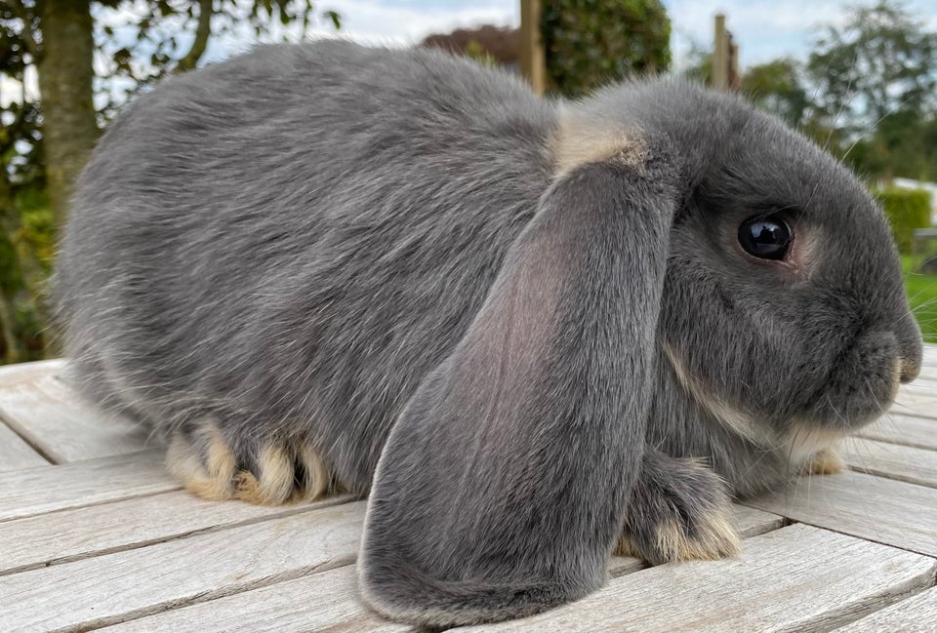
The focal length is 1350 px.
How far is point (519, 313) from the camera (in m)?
0.467
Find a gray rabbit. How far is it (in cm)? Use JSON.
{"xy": [478, 310], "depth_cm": 49.9}
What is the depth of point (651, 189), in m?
0.495
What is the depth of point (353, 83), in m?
0.577
